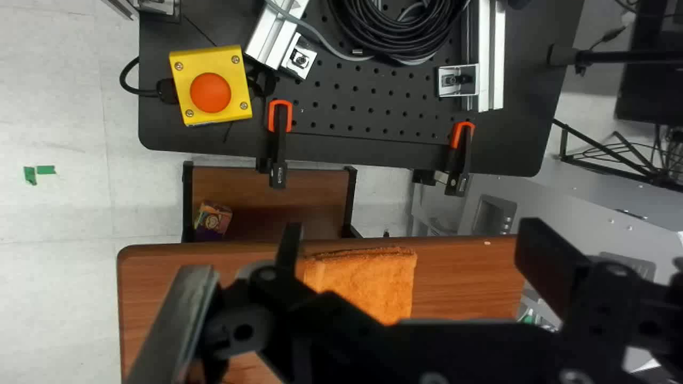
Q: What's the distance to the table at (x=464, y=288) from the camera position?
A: It's about 60.7 cm away.
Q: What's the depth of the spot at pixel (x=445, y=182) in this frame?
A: Around 58.6 cm.
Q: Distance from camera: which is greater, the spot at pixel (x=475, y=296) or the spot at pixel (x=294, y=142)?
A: The spot at pixel (x=475, y=296), it's more distant.
